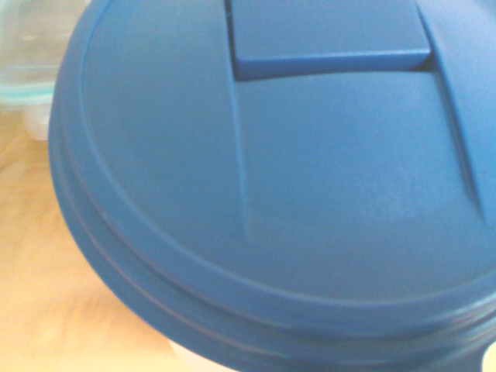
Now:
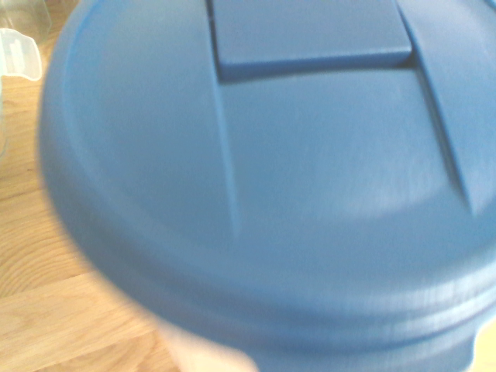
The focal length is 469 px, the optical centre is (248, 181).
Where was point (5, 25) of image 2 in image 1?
out of view
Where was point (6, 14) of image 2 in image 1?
out of view
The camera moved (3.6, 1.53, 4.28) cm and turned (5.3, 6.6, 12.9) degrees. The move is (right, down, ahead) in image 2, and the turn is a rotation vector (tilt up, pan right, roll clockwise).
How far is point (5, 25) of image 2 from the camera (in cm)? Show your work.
In image 1: out of view, so can't triangulate
Depth by eye ≈ 38.3 cm
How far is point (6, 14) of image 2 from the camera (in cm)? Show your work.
In image 1: out of view, so can't triangulate
Depth by eye ≈ 37.8 cm
